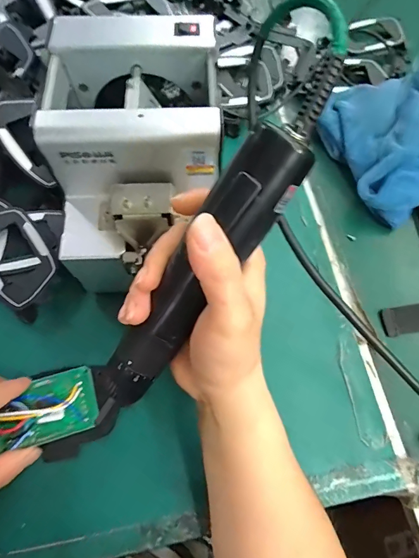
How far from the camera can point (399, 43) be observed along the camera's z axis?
47.0cm

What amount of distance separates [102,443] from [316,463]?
17.6 cm

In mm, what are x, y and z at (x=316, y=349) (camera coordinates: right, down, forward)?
(94, 62, 334)

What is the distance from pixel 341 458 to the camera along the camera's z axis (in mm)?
305

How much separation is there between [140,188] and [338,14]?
158 mm

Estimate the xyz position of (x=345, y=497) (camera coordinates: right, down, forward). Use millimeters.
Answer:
(106, 170, 295)

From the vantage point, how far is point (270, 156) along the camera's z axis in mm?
184

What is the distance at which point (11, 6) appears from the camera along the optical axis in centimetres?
43.2

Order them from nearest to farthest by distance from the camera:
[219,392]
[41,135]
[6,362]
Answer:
[219,392] → [41,135] → [6,362]

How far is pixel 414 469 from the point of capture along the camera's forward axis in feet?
0.985

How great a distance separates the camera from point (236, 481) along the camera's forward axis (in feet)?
0.765

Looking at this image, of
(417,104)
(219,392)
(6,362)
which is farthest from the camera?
(417,104)

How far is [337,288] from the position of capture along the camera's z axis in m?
0.356

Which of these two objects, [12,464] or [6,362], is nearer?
[12,464]

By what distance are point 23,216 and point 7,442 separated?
0.198m

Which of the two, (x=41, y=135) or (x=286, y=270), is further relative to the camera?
(x=286, y=270)

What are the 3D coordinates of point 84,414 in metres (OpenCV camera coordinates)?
(-0.101, 0.110, 0.311)

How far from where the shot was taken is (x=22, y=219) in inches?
14.29

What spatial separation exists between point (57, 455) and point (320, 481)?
0.687 feet

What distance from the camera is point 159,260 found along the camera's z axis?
0.222 metres

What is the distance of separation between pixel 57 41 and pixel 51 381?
267 mm

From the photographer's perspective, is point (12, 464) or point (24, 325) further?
point (24, 325)

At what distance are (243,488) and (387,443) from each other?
0.146 meters
